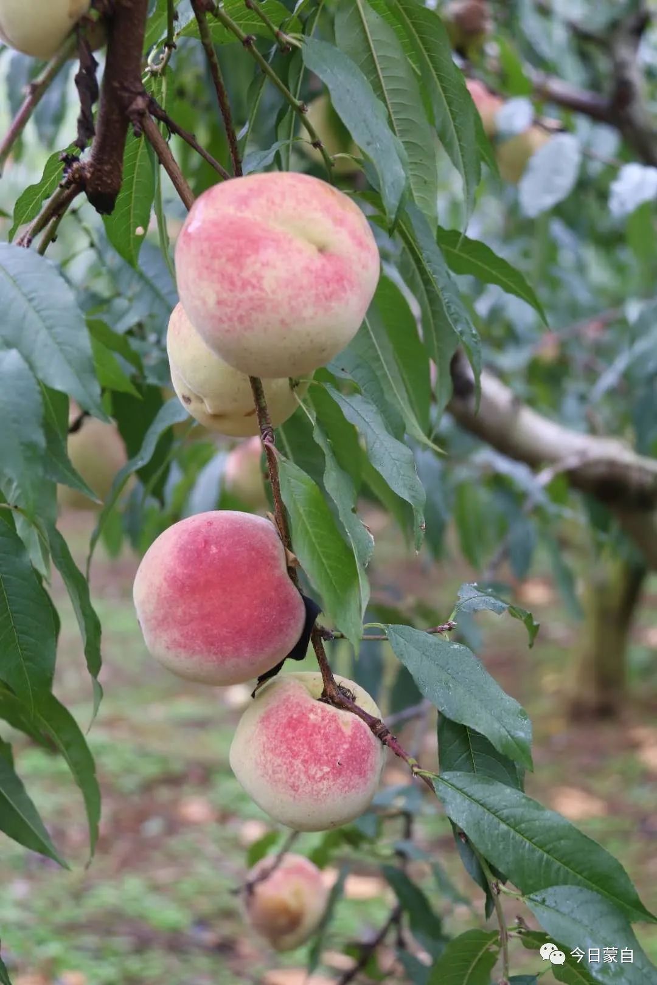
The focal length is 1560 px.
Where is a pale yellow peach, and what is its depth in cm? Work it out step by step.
Pixel: (306, 754)
Opposite edges: (261, 689), (354, 816)
Size in pixels = sqrt((354 - 261)**2 + (816 - 689)**2) = 157 px
True size ~ 6.1 cm
Depth = focal length * true size / size in pixels = 1560 * 6.1 / 157 = 60.6 cm
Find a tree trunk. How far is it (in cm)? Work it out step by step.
Pixel: (606, 637)
Opposite edges: (592, 716), (620, 559)
Size in pixels = sqrt((620 - 592)**2 + (716 - 559)**2) = 159 px
True size ~ 25.9 cm
Depth = focal length * true size / size in pixels = 1560 * 25.9 / 159 = 254.1 cm
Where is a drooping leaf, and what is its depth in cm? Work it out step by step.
Pixel: (321, 549)
Opposite edges: (280, 454), (356, 645)
Size in pixels = sqrt((356 - 280)**2 + (645 - 454)**2) = 206 px
True size ~ 7.8 cm
Depth = focal length * true size / size in pixels = 1560 * 7.8 / 206 = 59.1 cm
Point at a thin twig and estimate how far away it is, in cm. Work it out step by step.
Pixel: (166, 160)
Opposite edges: (144, 115), (191, 206)
Size in pixels = sqrt((191 - 144)**2 + (206 - 115)**2) = 102 px
True size ~ 3.9 cm
Depth = focal length * true size / size in pixels = 1560 * 3.9 / 102 = 59.6 cm
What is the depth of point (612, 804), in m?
2.07
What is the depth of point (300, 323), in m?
0.54
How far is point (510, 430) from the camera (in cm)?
131.3
